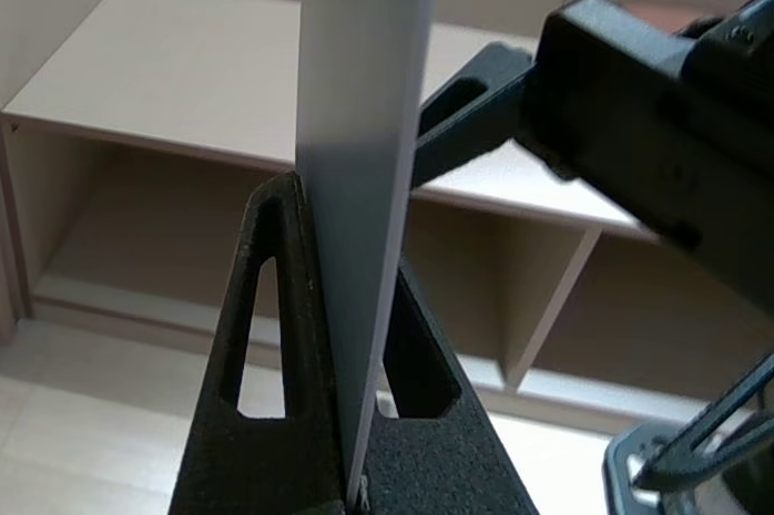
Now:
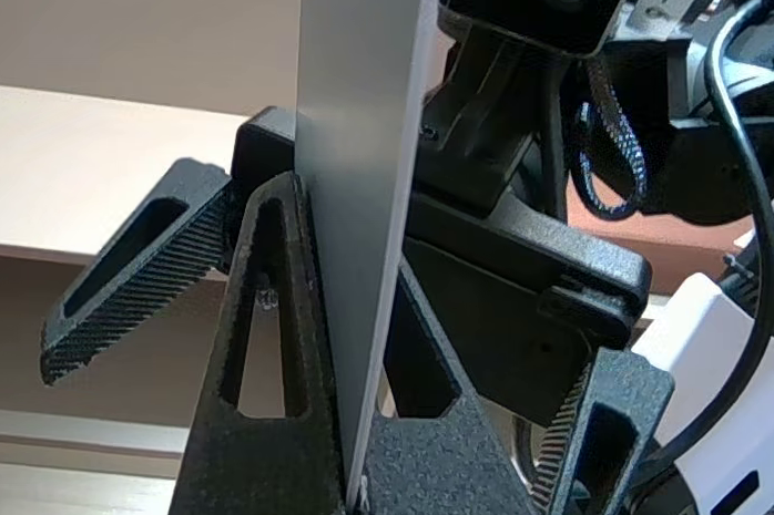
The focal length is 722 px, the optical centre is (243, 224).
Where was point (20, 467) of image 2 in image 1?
[174, 350]
